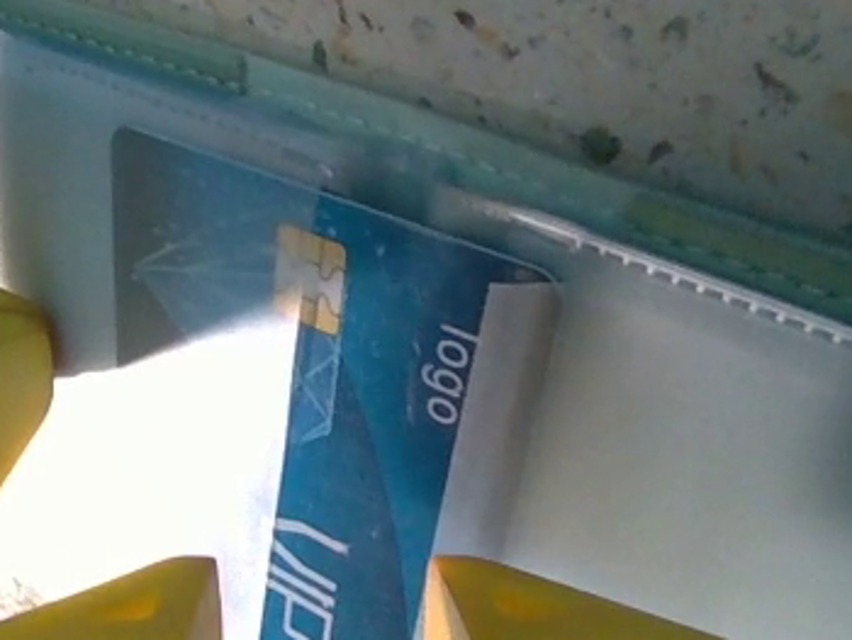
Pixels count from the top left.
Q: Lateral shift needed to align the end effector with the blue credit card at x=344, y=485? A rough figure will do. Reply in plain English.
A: The TCP must translate sideways to align with the blue credit card at x=344, y=485, by 3 millimetres right.
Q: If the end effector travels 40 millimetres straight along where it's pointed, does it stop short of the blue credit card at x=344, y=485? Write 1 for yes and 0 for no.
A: 0
